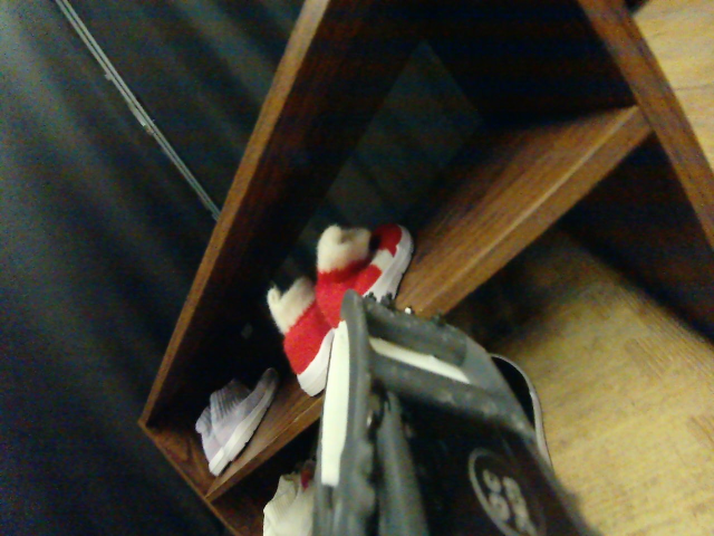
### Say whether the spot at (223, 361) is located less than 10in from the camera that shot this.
no

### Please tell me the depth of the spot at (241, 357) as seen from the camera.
17.5in

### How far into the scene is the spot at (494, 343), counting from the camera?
11.3in

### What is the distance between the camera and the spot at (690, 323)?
6.8in

